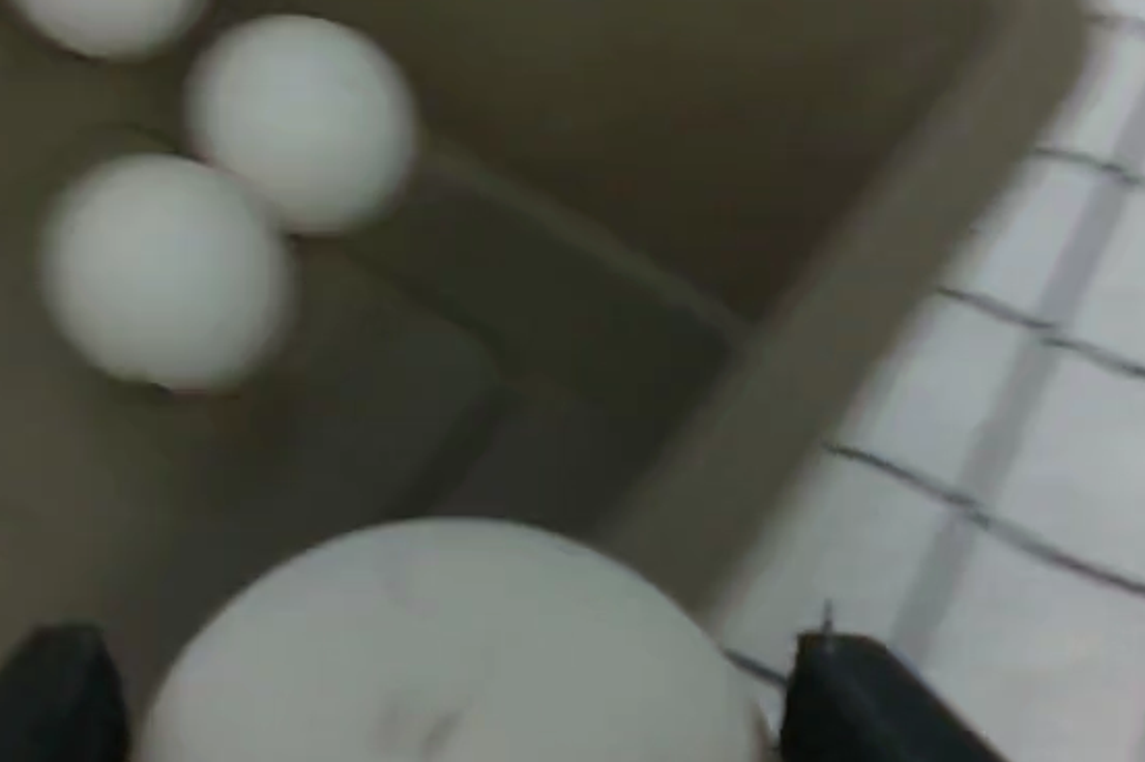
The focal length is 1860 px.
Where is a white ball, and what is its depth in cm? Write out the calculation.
Location: (299, 104)
Edges: (220, 40), (396, 194)
Size in pixels = sqrt((396 - 220)**2 + (194 - 40)**2) = 234 px
True size ~ 4.4 cm
Distance = focal length * true size / size in pixels = 1860 * 4.4 / 234 = 35.0 cm
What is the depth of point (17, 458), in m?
0.327
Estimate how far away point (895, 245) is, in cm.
24.9
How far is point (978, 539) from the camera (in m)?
0.327
